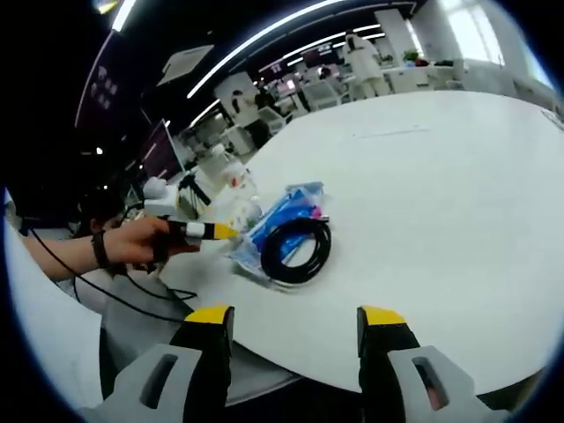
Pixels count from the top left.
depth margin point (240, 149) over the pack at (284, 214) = 361.3 cm
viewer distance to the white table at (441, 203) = 22.0 cm
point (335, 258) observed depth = 25.5 cm
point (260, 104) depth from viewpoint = 251.1 cm
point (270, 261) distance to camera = 27.8 cm
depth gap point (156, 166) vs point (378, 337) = 59.5 cm
